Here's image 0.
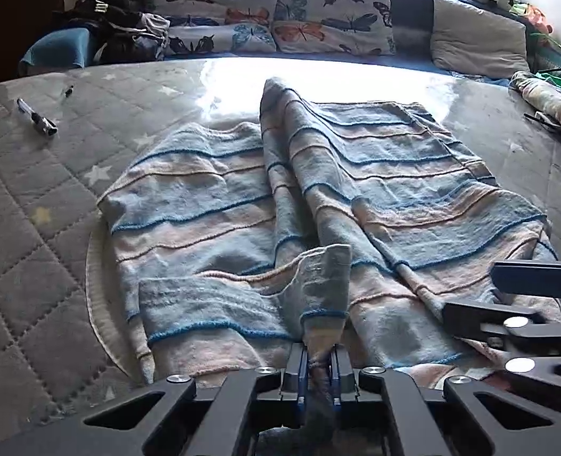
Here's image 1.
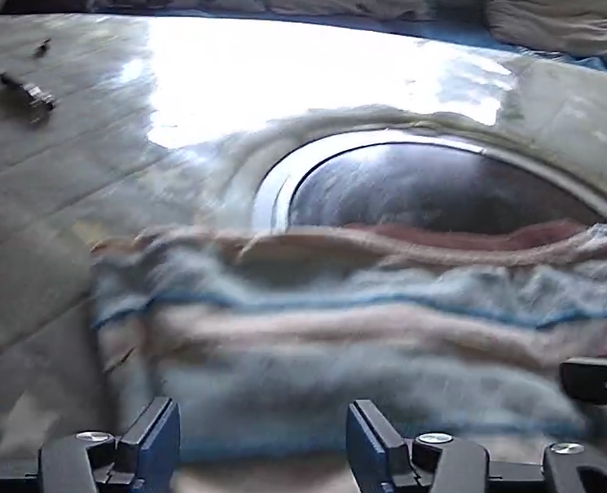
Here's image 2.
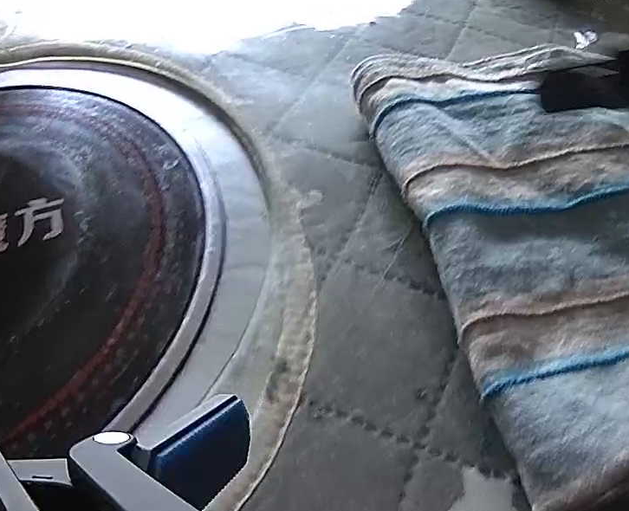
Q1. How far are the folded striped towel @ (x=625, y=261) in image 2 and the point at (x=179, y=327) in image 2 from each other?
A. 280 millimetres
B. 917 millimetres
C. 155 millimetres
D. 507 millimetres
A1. C.

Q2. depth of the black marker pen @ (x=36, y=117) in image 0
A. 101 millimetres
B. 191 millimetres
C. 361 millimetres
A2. C.

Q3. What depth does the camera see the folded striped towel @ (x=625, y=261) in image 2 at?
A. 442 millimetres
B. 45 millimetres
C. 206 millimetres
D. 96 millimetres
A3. C.

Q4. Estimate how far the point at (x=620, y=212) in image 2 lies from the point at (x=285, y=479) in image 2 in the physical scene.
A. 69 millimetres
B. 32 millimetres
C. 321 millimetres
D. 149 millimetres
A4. D.

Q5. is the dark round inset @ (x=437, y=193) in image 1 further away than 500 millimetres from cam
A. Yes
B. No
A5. B.

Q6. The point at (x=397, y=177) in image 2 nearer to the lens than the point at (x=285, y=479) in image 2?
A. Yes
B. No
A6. B.

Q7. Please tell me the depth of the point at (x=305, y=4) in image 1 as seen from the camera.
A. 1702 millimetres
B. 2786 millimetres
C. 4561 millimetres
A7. A.

